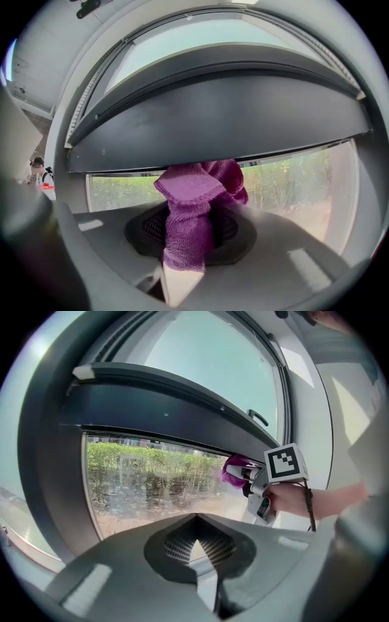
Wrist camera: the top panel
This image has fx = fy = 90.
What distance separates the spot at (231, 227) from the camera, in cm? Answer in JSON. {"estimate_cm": 6.7}
